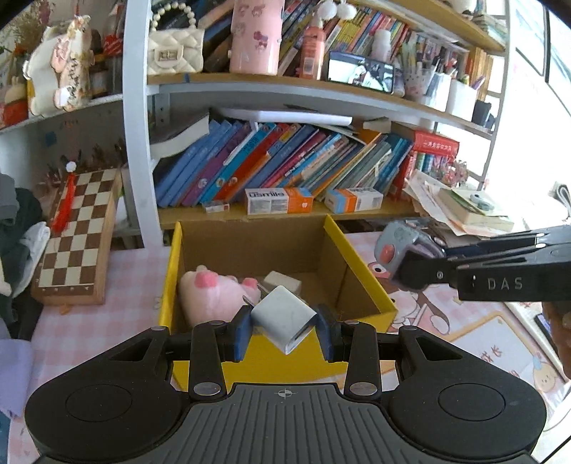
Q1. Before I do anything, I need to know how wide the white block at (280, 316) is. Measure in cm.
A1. The white block at (280, 316) measures 3.0cm across.

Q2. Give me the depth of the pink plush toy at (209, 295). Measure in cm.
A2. The range from the camera to the pink plush toy at (209, 295) is 25.2cm.

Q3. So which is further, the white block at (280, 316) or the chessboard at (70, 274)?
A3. Out of the white block at (280, 316) and the chessboard at (70, 274), the one further from the camera is the chessboard.

